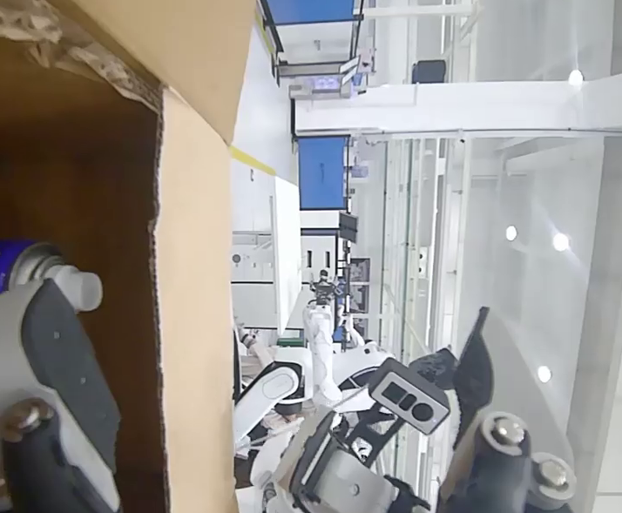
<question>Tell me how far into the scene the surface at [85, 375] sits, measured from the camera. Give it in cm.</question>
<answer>about 9.4 centimetres</answer>
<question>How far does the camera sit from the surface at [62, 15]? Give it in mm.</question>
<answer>about 104 millimetres</answer>
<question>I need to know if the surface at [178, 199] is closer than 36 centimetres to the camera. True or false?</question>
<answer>true</answer>
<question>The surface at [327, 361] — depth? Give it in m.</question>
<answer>about 1.795 metres</answer>
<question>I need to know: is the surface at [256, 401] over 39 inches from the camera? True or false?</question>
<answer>true</answer>
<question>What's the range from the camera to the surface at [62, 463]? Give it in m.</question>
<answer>about 0.065 metres</answer>
